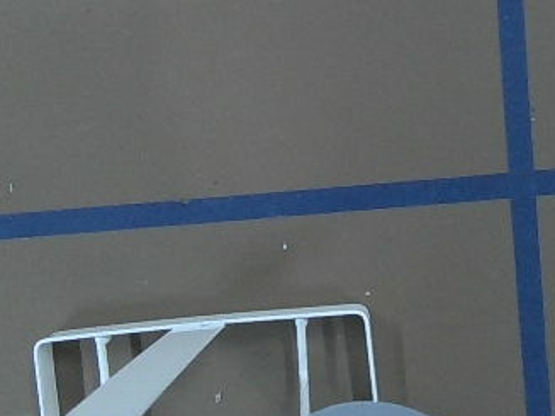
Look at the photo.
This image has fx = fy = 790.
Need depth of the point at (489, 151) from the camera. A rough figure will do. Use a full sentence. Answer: In this image, the depth of the point at (489, 151) is roughly 0.30 meters.
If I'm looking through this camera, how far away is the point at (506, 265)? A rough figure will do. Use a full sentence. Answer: The camera's distance to the point at (506, 265) comes out to 0.30 meters.
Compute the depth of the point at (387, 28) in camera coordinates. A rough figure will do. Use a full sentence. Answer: Seen from the camera, the point at (387, 28) lies at a depth of 0.30 meters.
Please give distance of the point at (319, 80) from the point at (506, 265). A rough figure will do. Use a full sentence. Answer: From the point at (319, 80) to the point at (506, 265) it is 0.10 meters.
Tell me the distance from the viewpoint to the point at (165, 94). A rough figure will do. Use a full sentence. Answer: The point at (165, 94) appears at a camera distance of 0.32 meters.
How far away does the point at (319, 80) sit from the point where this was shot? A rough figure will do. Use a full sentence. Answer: From where the picture was taken, the point at (319, 80) is about 0.31 meters away.
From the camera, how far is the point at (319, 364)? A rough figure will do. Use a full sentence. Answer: The point at (319, 364) sits 0.31 meters from the camera.
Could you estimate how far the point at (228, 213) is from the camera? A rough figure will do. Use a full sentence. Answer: The distance from the camera to the point at (228, 213) is 0.32 meters.
